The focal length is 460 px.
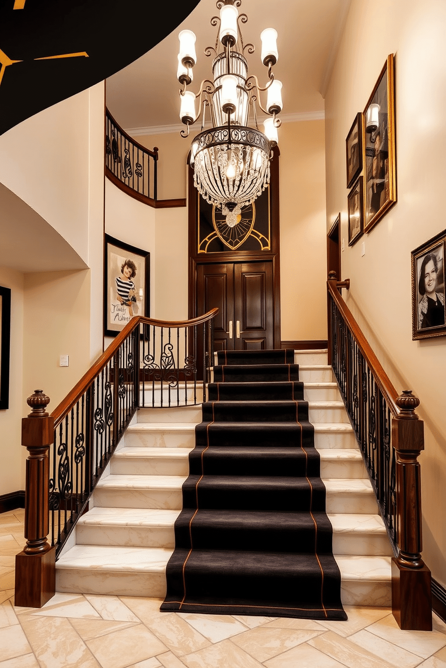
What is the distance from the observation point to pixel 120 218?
6219mm

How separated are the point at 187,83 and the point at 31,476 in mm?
2983

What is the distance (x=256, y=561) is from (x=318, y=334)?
14.3ft

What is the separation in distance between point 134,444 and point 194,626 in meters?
1.86

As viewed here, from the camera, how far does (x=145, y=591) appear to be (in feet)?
9.07

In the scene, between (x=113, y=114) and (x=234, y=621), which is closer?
(x=234, y=621)

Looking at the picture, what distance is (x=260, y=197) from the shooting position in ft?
23.0

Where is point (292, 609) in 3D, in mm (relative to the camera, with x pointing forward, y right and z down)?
(2553, 381, 1525)

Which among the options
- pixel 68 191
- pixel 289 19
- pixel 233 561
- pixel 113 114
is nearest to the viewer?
pixel 233 561

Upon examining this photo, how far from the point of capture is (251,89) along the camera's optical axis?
3.72 meters

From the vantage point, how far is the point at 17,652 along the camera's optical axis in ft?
7.22

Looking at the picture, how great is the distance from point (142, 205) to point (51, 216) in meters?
3.17

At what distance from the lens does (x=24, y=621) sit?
8.15ft

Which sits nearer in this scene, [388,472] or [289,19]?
[388,472]

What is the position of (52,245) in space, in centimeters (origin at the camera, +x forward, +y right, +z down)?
(412, -151, -79)

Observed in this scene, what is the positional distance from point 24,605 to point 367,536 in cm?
208

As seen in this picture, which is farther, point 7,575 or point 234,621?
point 7,575

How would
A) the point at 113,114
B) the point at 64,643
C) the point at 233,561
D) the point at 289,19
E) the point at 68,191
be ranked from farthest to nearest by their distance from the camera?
the point at 113,114
the point at 289,19
the point at 68,191
the point at 233,561
the point at 64,643

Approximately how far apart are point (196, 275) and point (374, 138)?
12.2 feet

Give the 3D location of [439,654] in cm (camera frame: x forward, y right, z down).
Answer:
(214, 100, 148)

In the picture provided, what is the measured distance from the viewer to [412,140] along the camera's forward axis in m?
3.03

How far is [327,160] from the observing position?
6.20 metres

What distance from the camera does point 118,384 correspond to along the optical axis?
417 cm
